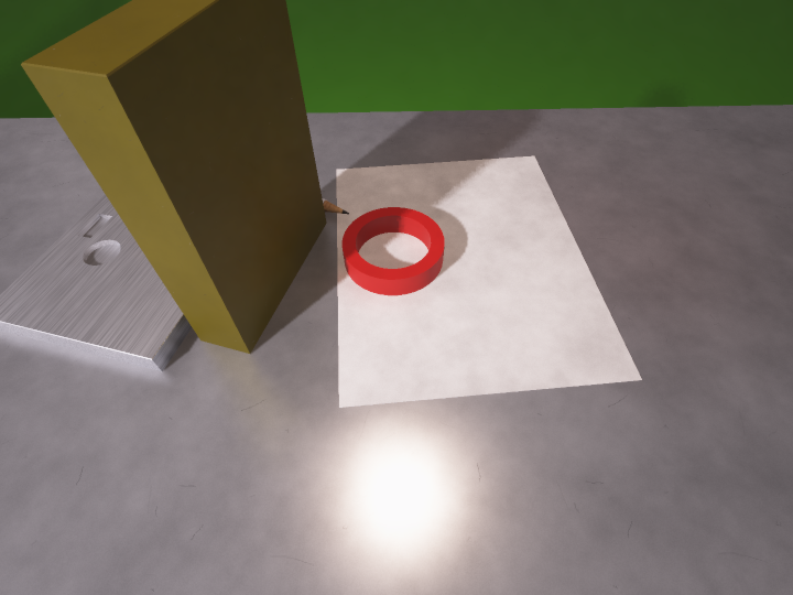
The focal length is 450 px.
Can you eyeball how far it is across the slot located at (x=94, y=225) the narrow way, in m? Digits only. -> 0.018
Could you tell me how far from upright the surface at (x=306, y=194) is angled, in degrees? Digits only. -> 0
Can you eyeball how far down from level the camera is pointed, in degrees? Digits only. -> 51
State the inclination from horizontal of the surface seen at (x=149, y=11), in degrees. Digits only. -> 0
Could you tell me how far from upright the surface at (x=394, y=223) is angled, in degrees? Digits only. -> 0
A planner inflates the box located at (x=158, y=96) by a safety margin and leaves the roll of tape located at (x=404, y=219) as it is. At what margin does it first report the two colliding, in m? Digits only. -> 0.036
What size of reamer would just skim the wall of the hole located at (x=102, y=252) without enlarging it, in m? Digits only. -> 0.036
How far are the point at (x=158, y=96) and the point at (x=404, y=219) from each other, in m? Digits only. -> 0.276
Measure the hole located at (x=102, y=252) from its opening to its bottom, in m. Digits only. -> 0.006
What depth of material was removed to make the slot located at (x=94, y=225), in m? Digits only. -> 0.006
